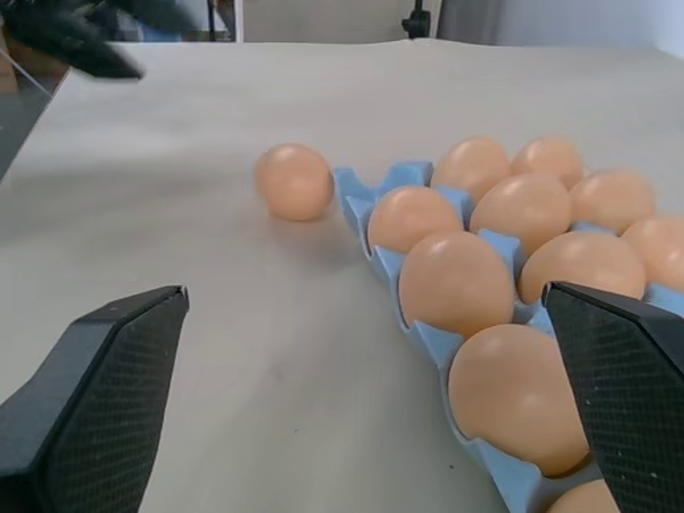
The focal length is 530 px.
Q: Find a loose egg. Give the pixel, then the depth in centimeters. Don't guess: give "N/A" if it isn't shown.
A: <294, 180>, 28 centimetres
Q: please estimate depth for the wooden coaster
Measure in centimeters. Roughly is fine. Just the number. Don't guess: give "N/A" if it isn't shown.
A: N/A
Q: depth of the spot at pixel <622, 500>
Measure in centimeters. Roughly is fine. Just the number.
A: 8
